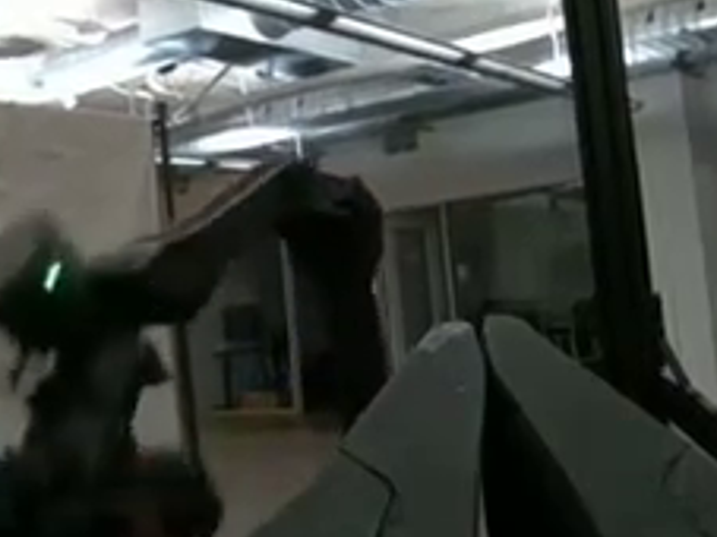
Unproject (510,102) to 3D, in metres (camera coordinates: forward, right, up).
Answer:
(4.893, 0.730, 0.799)

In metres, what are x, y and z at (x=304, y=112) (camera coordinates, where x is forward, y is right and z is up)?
(5.080, -0.264, 0.780)

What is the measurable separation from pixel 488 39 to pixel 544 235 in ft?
3.259

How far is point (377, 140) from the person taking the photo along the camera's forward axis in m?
5.057

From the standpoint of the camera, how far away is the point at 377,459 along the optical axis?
0.243 feet

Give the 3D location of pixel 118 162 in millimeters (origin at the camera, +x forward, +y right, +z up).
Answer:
(3090, -721, 321)

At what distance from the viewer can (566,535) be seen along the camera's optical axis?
74mm

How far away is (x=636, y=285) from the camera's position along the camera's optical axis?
2.559 feet

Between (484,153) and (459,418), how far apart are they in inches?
192.57

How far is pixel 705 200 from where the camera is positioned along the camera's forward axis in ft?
16.025

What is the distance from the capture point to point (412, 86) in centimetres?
498.0

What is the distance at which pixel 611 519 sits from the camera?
0.066 meters

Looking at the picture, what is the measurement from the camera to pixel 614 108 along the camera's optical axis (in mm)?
789

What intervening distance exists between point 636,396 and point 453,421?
737 millimetres

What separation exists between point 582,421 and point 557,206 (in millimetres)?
4796

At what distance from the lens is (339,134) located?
511.4cm

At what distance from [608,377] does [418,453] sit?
2.444 ft

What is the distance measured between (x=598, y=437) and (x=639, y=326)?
0.727 m
